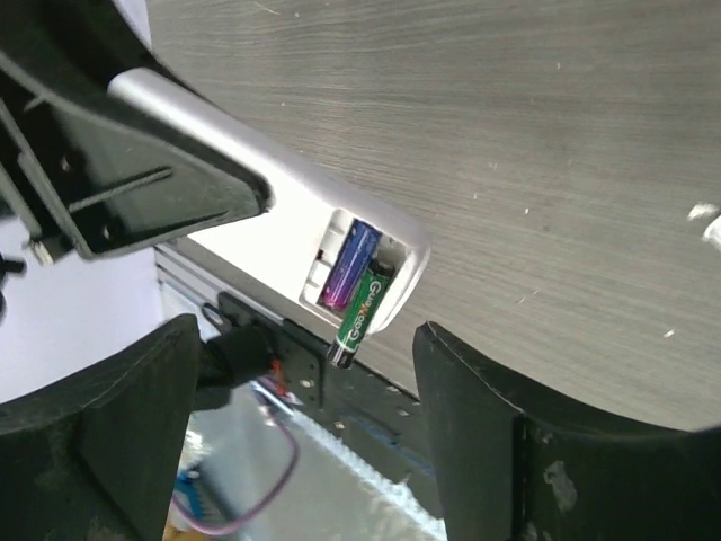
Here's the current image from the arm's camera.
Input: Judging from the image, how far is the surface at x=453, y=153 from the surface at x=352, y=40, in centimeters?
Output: 11.7cm.
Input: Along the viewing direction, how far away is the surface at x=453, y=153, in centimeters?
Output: 31.6cm.
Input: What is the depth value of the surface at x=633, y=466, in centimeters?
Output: 5.1cm.
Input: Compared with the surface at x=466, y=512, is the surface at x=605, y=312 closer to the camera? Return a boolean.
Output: False
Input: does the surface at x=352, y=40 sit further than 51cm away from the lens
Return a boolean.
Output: False
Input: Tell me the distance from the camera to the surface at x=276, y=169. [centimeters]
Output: 16.1cm.
